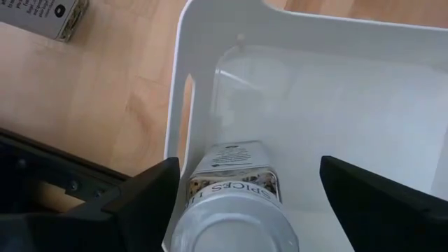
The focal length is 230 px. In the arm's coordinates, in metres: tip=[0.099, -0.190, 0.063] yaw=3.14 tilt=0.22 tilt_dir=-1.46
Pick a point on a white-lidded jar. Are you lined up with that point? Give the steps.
White-lidded jar: at (234, 203)
Spot straight below the gripper: (246, 168)
Error right in the picture ≈ -0.006 m
Error up in the picture ≈ -0.002 m
Picture right, in the arm's axes = (cos(yaw), sin(yaw)) = (cos(3.14), sin(3.14)) = (-1.000, 0.002)
Picture up, in the arm's axes = (-sin(yaw), cos(yaw)) = (-0.002, -1.000)
Move = error right · picture right + error up · picture up = -0.006 · (-1.000, 0.002) + (-0.002) · (-0.002, -1.000) = (0.006, 0.002) m
Target = tip + move = (0.099, -0.190) + (0.006, 0.002) = (0.105, -0.188) m
Length of the move = √(0.006² + 0.002²) = 0.006 m
Lined up (within 0.02 m)? 0.006 < 0.02, so yes
